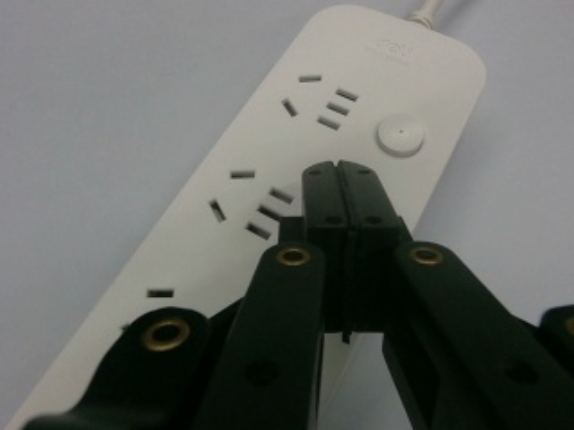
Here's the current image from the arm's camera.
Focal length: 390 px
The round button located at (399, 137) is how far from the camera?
~120 millimeters.
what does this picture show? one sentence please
a black robot gripper in front of a white power strip on a plain, pale surface.
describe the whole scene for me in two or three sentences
a white power strip with several sockets and a round button lies diagonally on a plain, pale grey-blue surface, with its cord leaving at the top. a black gripper with brass-coloured rings at its joints reaches in from the bottom, covering part of the strip.
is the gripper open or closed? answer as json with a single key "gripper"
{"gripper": "closed"}
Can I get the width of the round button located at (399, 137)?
~14 millimeters.
